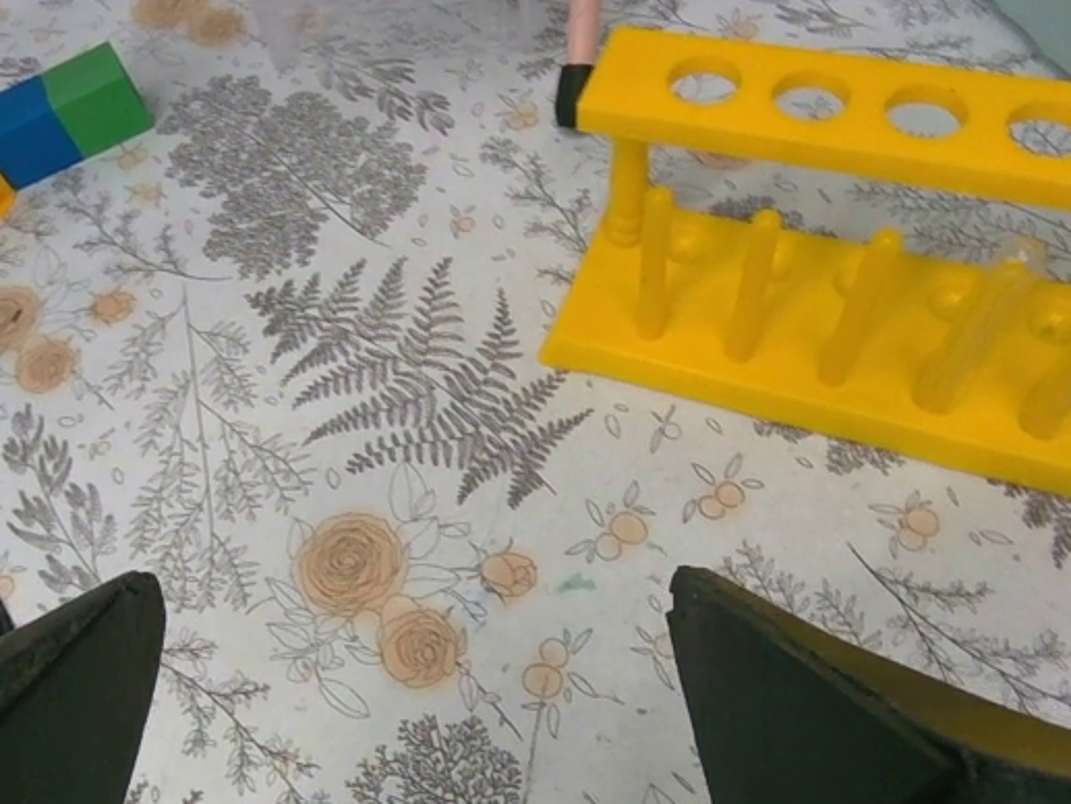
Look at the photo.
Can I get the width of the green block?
1.6 in
